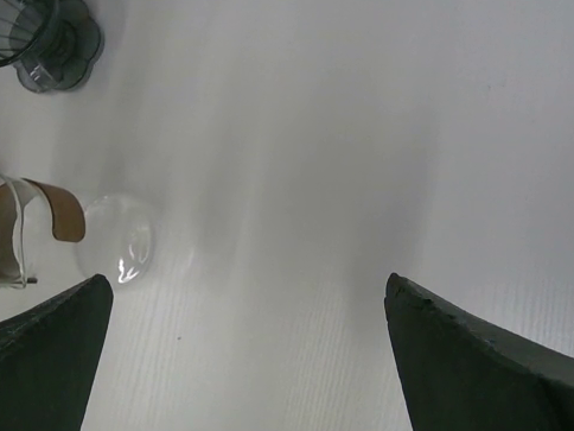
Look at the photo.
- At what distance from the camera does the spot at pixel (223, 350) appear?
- 0.348 m
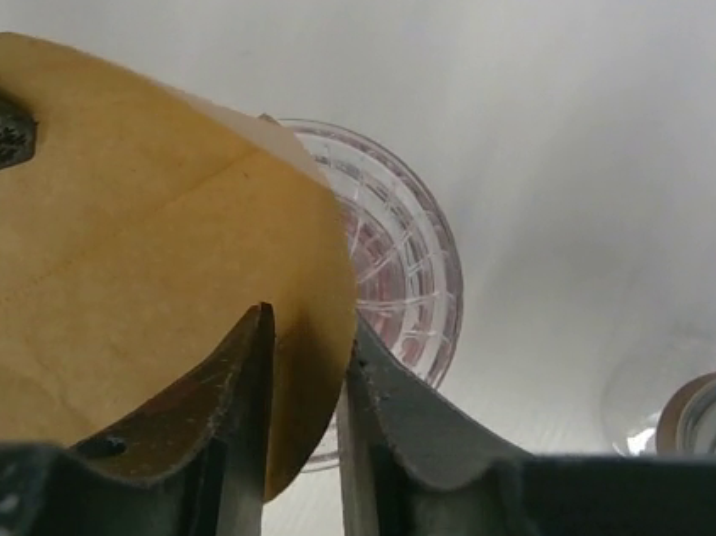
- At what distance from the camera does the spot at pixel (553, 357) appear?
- 0.392 m
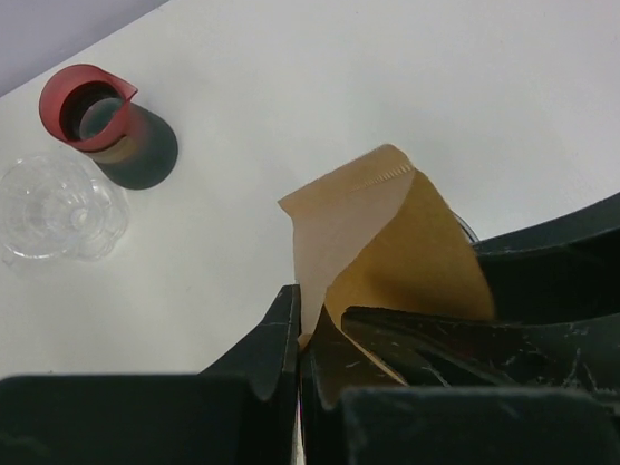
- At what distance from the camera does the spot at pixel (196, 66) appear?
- 0.510 m
